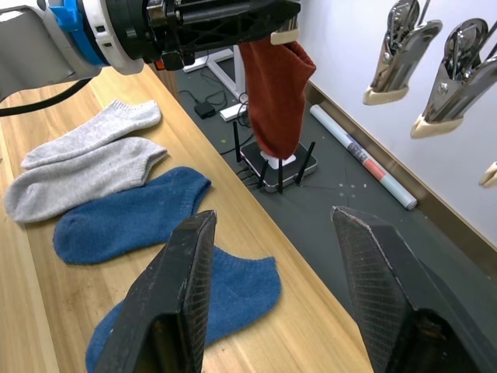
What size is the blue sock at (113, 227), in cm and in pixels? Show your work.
Physical size: about 17.5 cm
Edges: (55, 250), (208, 190)
Size in pixels = sqrt((208 - 55)^2 + (250 - 190)^2) = 164 px
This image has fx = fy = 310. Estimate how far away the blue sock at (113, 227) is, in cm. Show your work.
Distance = focal length * physical size / size in pixels = 310 * 17.5 / 164 = 33.1 cm
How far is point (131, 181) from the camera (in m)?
0.367
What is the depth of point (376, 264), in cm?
7.1
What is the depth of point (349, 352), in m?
0.263
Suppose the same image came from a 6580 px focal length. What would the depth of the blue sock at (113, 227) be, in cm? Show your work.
Distance = focal length * physical size / size in pixels = 6580 * 17.5 / 164 = 702.1 cm
